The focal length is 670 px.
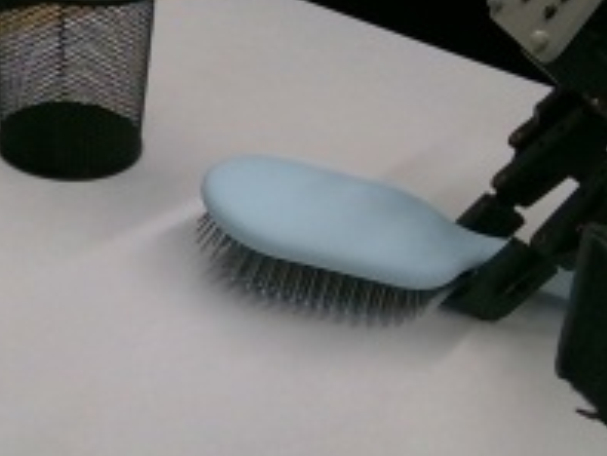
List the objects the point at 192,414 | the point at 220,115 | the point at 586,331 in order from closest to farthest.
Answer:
the point at 586,331
the point at 192,414
the point at 220,115

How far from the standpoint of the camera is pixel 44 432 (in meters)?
0.21

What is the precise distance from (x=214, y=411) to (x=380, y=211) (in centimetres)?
12.0

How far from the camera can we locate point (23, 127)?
325 millimetres

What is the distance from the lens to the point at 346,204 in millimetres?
302

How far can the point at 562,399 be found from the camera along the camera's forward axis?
0.949 feet

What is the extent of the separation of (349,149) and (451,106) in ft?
0.45

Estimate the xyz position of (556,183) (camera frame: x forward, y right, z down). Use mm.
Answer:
(322, 111, -20)

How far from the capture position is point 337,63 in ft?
1.86

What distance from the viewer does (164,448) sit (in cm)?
22.1

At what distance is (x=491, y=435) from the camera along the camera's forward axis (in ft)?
0.86

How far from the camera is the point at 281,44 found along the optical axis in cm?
58.0

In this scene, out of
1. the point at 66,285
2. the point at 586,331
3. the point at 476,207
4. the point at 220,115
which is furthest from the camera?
the point at 220,115

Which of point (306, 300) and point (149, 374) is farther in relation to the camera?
point (306, 300)

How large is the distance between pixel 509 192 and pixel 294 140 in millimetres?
151

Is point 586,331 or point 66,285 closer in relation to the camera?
point 586,331

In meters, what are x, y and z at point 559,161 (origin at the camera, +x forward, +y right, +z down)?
(0.315, 0.110, -0.029)

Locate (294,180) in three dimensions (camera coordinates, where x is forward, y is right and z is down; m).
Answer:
(0.305, -0.005, -0.021)

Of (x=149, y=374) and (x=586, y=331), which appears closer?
(x=586, y=331)

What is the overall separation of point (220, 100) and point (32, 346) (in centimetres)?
26.1

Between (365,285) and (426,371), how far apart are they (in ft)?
0.18

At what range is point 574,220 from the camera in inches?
10.97

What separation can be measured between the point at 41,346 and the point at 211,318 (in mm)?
71
